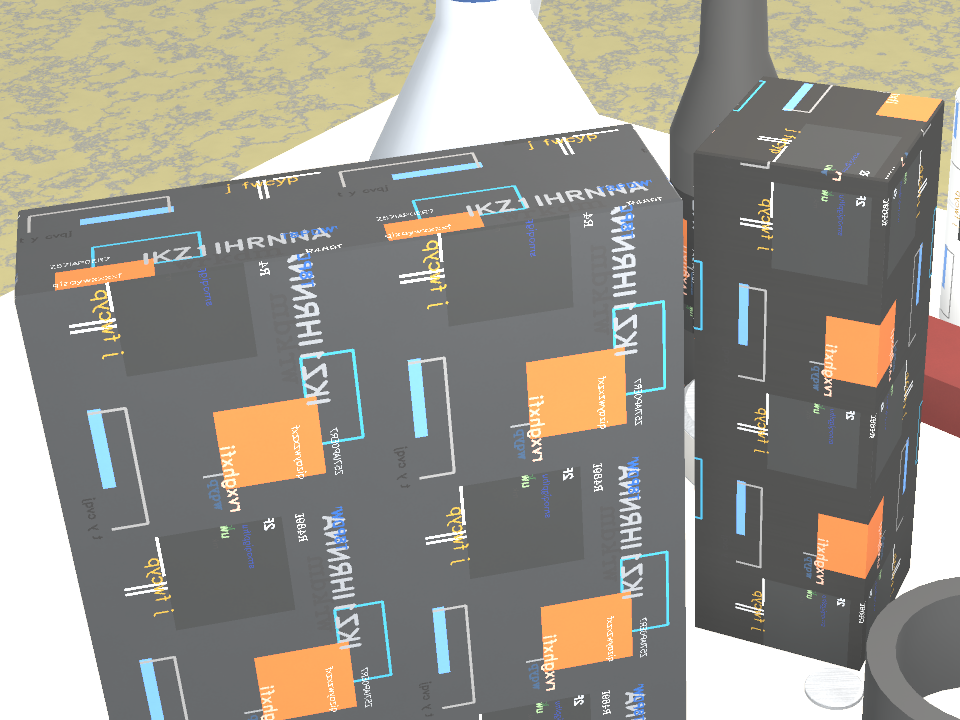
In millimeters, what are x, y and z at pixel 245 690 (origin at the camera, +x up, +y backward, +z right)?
(-105, -583, -75)

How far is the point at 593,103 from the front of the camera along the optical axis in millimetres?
2844

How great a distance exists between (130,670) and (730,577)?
27.8 centimetres

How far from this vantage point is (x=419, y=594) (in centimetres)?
57.7

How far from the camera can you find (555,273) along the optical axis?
0.528m

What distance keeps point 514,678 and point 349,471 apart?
103mm

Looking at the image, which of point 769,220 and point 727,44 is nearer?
point 769,220

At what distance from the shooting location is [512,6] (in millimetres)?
596

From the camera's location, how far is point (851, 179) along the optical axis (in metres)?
0.634

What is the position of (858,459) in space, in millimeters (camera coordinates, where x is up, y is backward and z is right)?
(-38, -691, 143)

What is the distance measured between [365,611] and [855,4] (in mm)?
2726

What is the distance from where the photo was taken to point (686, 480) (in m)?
0.864

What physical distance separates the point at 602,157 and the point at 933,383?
381 millimetres

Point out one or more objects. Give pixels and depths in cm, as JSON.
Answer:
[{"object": "box", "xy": [810, 360], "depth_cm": 67.9}]

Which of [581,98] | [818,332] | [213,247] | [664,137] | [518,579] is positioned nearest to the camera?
[213,247]

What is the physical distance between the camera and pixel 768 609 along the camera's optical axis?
74.9cm

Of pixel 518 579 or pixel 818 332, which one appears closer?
pixel 518 579

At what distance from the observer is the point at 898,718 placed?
658mm
